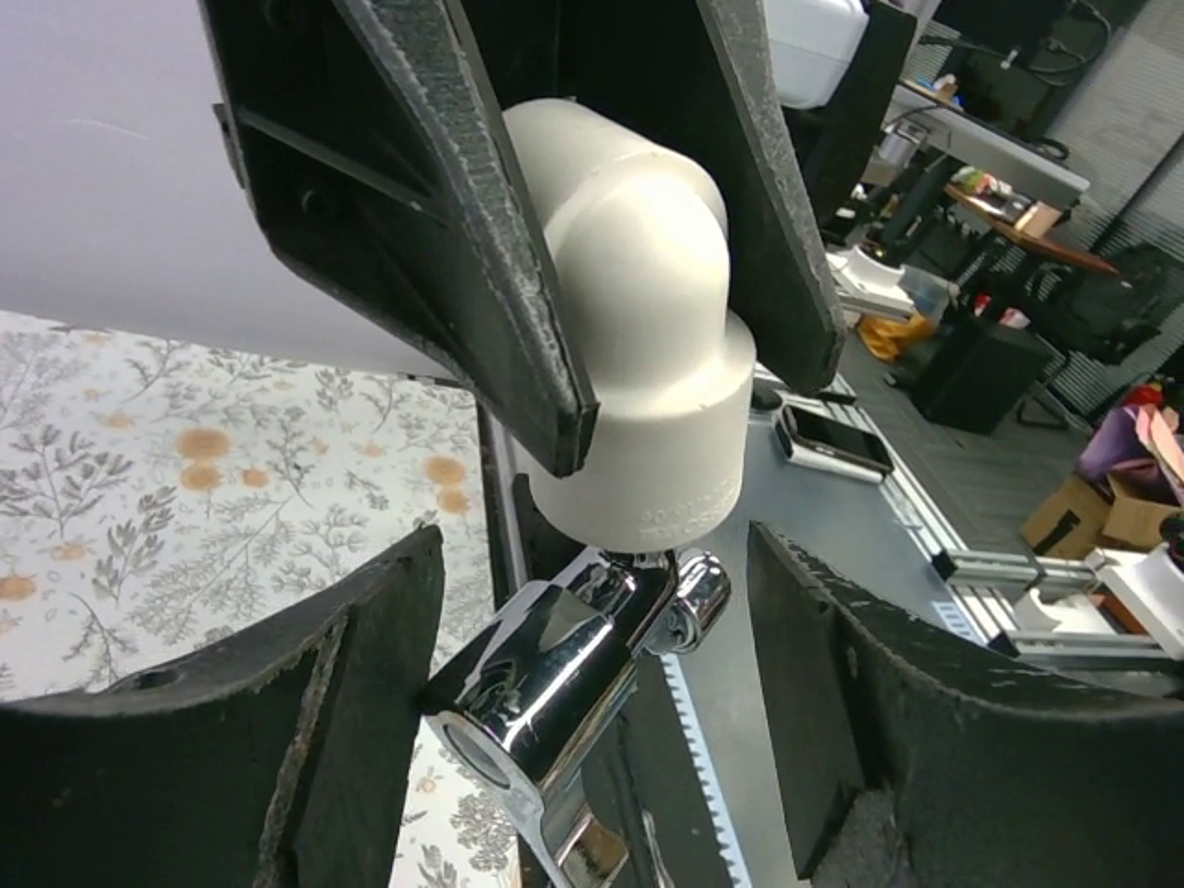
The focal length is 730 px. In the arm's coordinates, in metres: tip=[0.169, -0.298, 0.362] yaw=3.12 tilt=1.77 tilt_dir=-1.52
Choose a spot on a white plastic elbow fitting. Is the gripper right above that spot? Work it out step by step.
White plastic elbow fitting: at (639, 313)
Spot straight below the gripper: (593, 541)
Offset right in the picture ≈ -0.013 m (measured parallel to the ground, though from here the point appears right of the landing spot)
Offset up in the picture ≈ -0.020 m (measured parallel to the ground, though from here the point appears above the landing spot)
Picture right, in the arm's axes = (cos(yaw), sin(yaw)) = (cos(3.12), sin(3.12)) = (-1.000, 0.022)
Picture up, in the arm's axes = (-sin(yaw), cos(yaw)) = (-0.022, -1.000)
Move = offset right · picture right + offset up · picture up = -0.013 · (-1.000, 0.022) + (-0.020) · (-0.022, -1.000) = (0.013, 0.020) m
Target = tip + move = (0.169, -0.298) + (0.013, 0.020) = (0.182, -0.278) m
Length of the move = √(0.013² + 0.020²) = 0.024 m
Lined up (within 0.02 m)? 0.024 ≥ 0.02, so no
